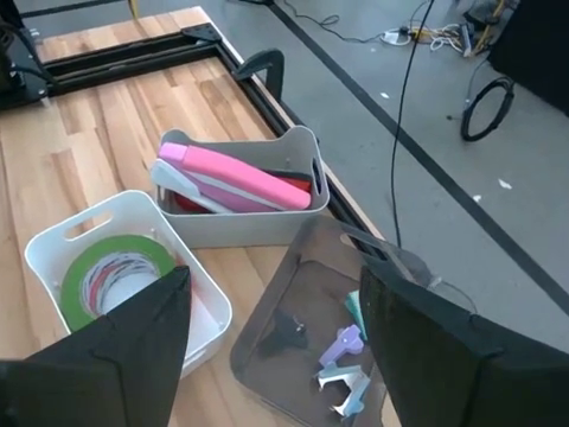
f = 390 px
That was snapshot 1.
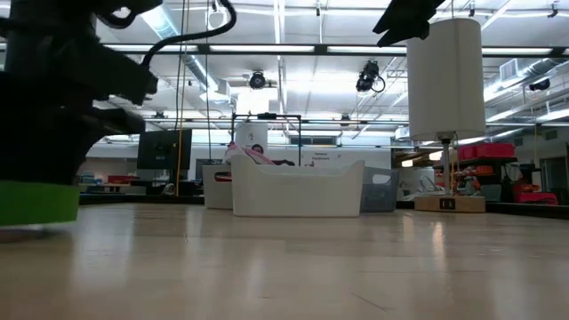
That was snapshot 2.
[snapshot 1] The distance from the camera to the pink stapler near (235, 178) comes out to forty-two centimetres.
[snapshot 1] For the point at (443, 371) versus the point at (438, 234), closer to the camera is the point at (443, 371).
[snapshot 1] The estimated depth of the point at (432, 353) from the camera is eight centimetres.
